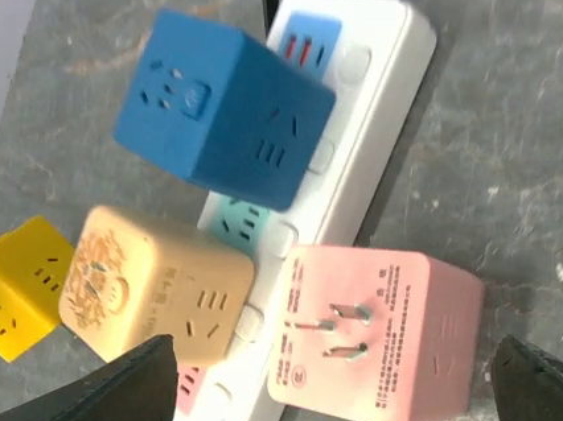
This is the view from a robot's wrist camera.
After rotating the image 180 degrees, would the pink adapter at [373, 359] be shown higher than the yellow cube adapter at [3, 292]?
Answer: Yes.
Numbering the items starting from the image's right edge, which gets number 1, the blue cube at [225, 108] or the white power strip at [387, 38]?
Answer: The white power strip.
If the white power strip at [387, 38] and the blue cube at [225, 108] are sorted by x with reverse=True, which ends up last, the blue cube at [225, 108] or the white power strip at [387, 38]?
Answer: The blue cube.
If pixels are streamed from the bottom row upward, does the blue cube at [225, 108] arrive after the pink adapter at [373, 359]?
Answer: Yes.
Suppose the yellow cube adapter at [3, 292] and the pink adapter at [373, 359] were shifted, keeping their distances from the camera, so it looked straight through both. Which would be at the back, the yellow cube adapter at [3, 292] or the pink adapter at [373, 359]?
Answer: The yellow cube adapter.
Would you need to add to the yellow cube adapter at [3, 292]'s x-coordinate to reach the centre's x?
Answer: Yes.
